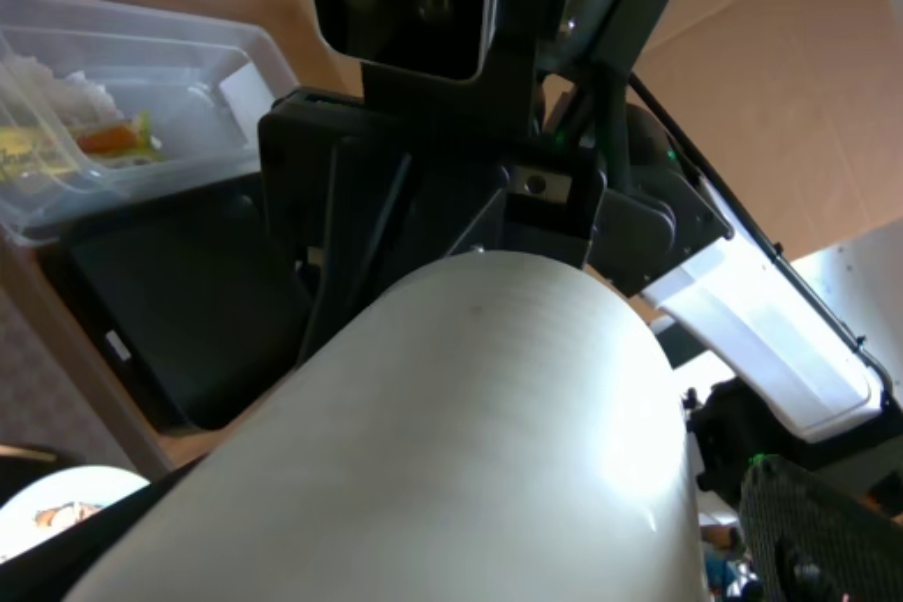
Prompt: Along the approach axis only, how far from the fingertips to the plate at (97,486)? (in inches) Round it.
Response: approx. 8 inches

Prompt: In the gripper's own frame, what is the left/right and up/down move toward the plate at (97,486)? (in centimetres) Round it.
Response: left 25 centimetres; down 20 centimetres

